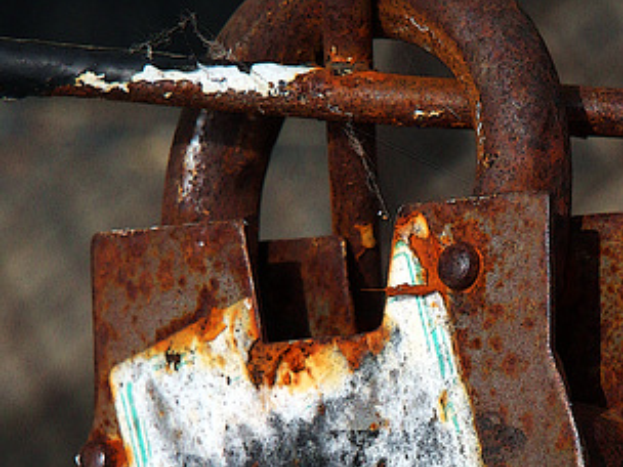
range to the padlock shackle: 0.354 m
direct distance the surface at (494,455)–the padlock shackle at pixel (404,15): 0.073 m
estimated depth of the surface at (494,455): 0.333 m
distance camera to the surface at (191,295): 0.355 m
the surface at (410,457) distance from viewpoint: 0.338 m
the surface at (402,5) z distance from camera: 0.353 m
